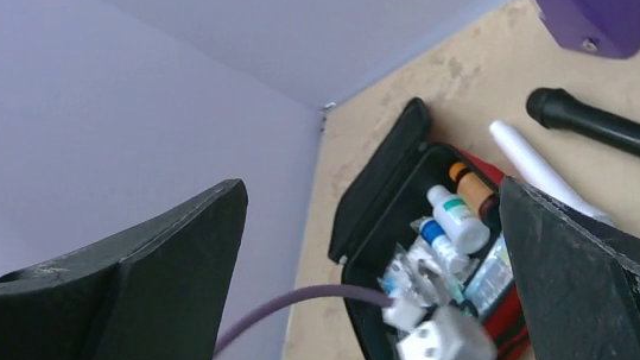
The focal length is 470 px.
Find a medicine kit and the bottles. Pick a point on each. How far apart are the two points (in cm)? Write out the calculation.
Medicine kit: pixel (376, 184), depth ≈ 65.1 cm
Bottles: pixel (455, 218), depth ≈ 56.4 cm
Offset in the image plane ≈ 9.9 cm
Depth offset = 65.1 - 56.4 = 8.7 cm
Distance = √(offset in the image plane² + depth offset²) = √(9.9² + 8.7²) = 13.2 cm
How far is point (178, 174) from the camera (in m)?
0.885
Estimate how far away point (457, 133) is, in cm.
69.9
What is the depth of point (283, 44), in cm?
94.9
